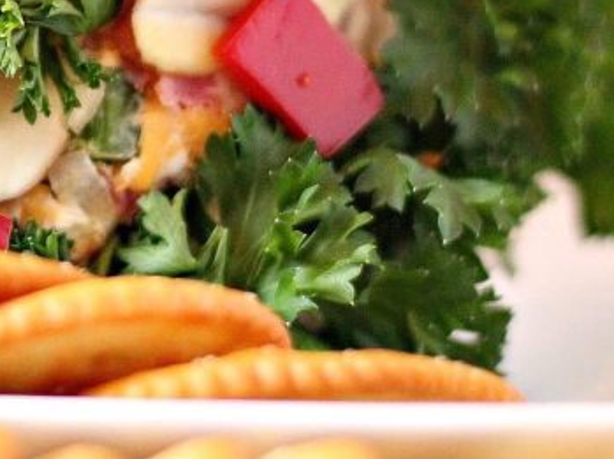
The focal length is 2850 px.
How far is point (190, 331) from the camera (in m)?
0.280
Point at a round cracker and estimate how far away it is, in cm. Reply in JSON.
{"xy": [319, 378], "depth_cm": 27.6}
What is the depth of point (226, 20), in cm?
31.2
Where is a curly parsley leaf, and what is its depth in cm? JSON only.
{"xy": [259, 224], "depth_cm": 30.7}
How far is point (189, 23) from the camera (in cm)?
30.9
